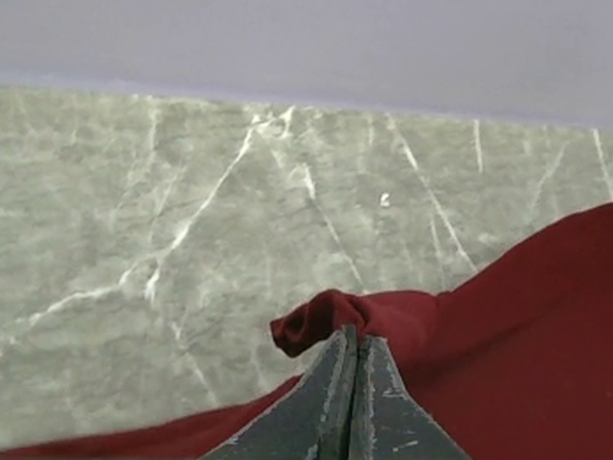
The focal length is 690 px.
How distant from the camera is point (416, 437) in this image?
0.285 ft

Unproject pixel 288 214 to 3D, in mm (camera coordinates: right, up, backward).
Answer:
(-12, 10, -487)

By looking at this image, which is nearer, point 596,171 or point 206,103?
point 206,103

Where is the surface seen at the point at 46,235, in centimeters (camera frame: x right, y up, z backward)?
(-15.0, -0.4, -42.0)

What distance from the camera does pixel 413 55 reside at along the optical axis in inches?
21.47

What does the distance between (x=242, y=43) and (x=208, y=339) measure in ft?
0.702

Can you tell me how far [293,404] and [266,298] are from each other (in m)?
0.342

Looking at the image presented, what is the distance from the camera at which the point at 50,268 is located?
1.343 ft

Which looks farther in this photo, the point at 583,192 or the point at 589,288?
the point at 583,192

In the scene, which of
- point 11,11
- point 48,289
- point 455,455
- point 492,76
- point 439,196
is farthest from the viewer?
point 492,76

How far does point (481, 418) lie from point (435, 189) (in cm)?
19.7

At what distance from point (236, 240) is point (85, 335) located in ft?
0.374

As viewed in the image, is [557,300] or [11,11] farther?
[557,300]

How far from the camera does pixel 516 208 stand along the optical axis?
57.0cm

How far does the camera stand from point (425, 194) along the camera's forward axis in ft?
1.781

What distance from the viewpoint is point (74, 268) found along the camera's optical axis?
414mm

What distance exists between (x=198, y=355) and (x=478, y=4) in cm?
32.7

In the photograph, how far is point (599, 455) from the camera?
1.447ft

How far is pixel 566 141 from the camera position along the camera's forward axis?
650mm

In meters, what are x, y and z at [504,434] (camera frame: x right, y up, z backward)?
(0.127, -0.131, -0.425)

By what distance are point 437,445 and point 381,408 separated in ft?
0.051

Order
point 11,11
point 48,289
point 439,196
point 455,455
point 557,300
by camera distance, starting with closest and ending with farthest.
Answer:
point 455,455 < point 48,289 < point 11,11 < point 557,300 < point 439,196

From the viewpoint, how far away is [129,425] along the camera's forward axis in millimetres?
372
